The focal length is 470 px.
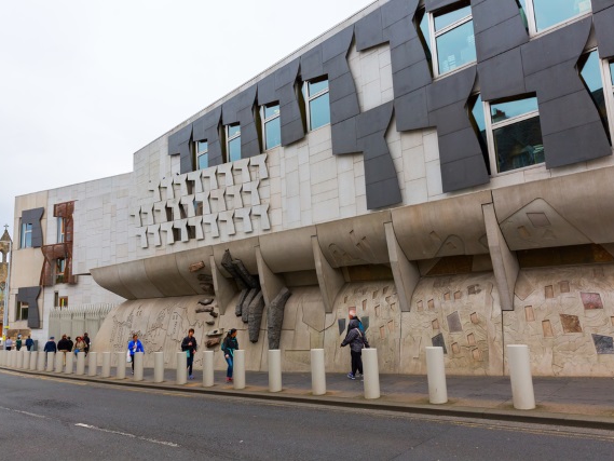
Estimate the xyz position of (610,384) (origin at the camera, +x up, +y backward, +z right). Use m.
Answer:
(-3.04, -9.33, 5.98)

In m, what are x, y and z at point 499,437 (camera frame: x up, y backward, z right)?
(-2.82, -6.43, 2.61)

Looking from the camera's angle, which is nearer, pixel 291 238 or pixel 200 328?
pixel 291 238

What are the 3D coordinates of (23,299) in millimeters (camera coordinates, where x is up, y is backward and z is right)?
(-6492, -43751, -26691)

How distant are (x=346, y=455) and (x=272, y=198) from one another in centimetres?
1512

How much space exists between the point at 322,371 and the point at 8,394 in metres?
9.68

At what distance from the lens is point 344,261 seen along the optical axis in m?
16.3

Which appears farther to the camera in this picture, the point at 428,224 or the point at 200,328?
the point at 200,328

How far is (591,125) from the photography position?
1160 cm

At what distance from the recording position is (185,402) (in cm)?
1106

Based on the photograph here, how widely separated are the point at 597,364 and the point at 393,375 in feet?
16.4

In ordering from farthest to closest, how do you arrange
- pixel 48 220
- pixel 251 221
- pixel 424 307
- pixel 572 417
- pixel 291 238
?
pixel 48 220 > pixel 251 221 > pixel 291 238 > pixel 424 307 > pixel 572 417

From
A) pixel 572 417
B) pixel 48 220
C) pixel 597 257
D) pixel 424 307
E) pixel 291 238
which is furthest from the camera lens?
pixel 48 220

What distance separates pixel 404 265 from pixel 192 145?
51.6 ft

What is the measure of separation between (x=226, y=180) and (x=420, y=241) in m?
11.6

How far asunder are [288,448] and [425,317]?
8.16m

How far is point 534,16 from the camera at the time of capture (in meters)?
13.1

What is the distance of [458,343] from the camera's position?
1269cm

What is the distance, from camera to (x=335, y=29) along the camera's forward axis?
18.4 m

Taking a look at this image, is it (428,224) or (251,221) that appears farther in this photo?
(251,221)

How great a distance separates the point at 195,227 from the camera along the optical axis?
943 inches

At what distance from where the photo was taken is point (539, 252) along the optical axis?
12684mm

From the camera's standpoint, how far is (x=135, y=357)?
1568 centimetres
